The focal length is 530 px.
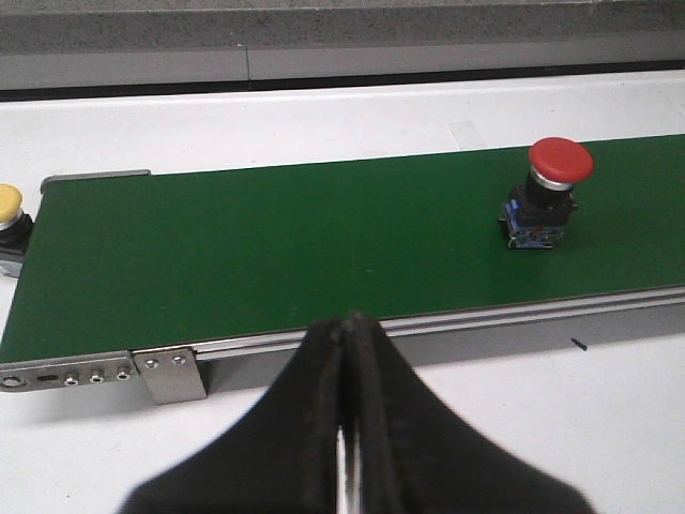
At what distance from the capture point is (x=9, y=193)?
0.38m

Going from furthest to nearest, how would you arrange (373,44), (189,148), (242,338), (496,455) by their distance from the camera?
(373,44) → (189,148) → (242,338) → (496,455)

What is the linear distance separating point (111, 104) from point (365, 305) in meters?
0.39

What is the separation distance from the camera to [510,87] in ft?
2.05

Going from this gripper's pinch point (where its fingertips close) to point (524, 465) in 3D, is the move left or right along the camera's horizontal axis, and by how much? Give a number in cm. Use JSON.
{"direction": "right", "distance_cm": 2.1}

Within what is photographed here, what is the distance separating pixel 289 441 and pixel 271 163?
1.547 feet

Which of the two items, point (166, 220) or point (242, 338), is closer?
point (242, 338)

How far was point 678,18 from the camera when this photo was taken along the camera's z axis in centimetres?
58.8

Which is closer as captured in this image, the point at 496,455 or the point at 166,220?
the point at 496,455

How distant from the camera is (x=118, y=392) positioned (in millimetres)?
367

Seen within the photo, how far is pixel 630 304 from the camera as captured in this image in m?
0.36

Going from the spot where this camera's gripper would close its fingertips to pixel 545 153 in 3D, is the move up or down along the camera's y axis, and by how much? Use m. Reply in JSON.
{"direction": "up", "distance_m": 0.084}

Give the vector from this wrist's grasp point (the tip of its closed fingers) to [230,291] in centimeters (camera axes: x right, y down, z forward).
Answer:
(-7.2, 0.3, 22.3)

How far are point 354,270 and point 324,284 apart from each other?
0.91 inches

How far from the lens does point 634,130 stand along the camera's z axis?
0.58 metres

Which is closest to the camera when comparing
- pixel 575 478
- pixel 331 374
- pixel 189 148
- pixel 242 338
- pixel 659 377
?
pixel 331 374

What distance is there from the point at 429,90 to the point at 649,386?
0.38m

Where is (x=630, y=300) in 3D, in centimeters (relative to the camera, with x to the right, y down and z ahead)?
(19.3, 4.4, 35.7)

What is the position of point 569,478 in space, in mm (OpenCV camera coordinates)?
(146, 157, 344)

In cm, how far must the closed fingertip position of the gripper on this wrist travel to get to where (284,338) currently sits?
21.4

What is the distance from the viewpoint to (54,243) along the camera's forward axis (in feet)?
1.18

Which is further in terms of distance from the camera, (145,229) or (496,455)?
(145,229)

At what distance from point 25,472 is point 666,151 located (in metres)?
0.53

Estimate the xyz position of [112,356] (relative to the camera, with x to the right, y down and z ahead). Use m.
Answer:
(-0.133, 0.070, 0.307)

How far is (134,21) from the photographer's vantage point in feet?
1.69

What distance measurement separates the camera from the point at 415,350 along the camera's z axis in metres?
0.40

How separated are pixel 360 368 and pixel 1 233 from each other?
1.239ft
